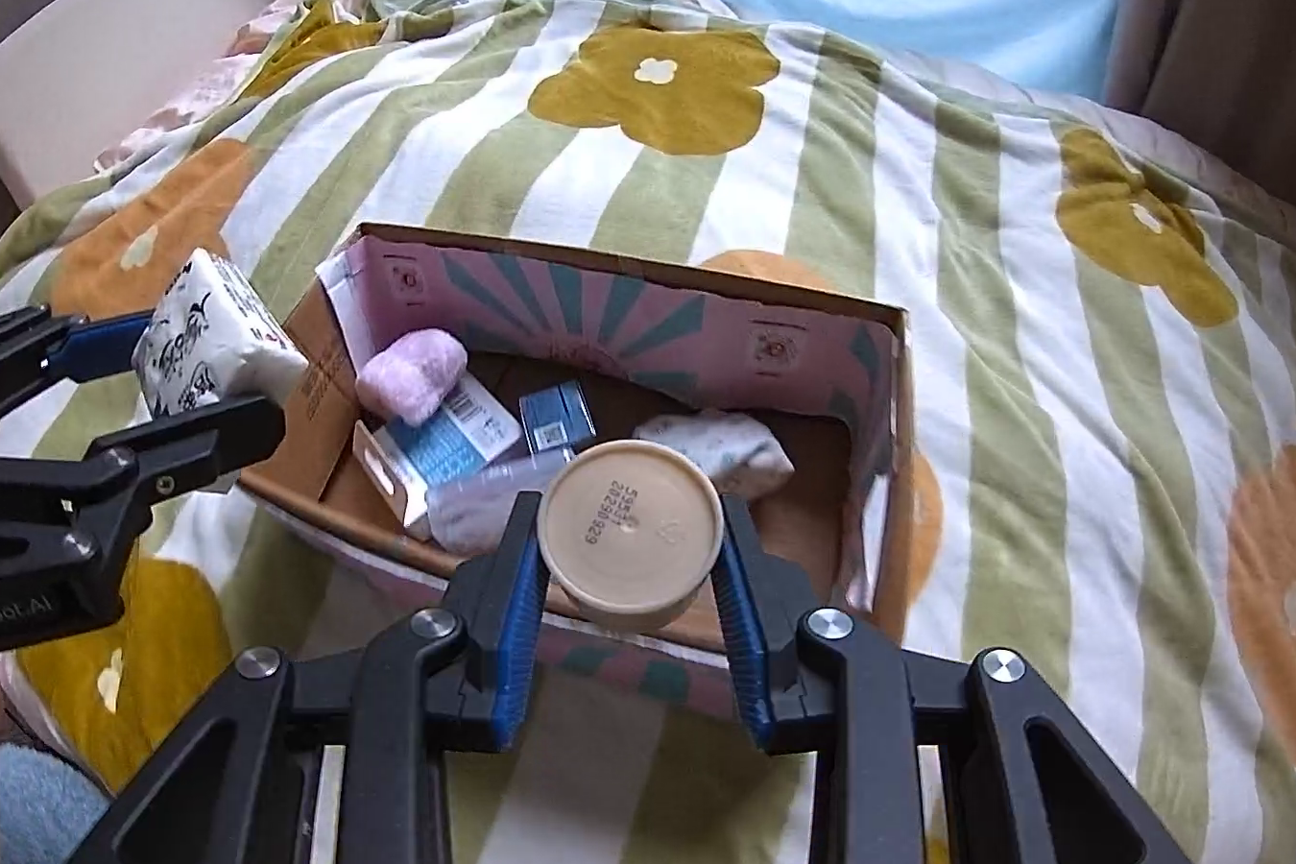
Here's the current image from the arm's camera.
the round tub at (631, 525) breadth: 3.4 centimeters
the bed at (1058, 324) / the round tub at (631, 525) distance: 43.6 centimeters
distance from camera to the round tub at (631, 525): 10.5 centimeters
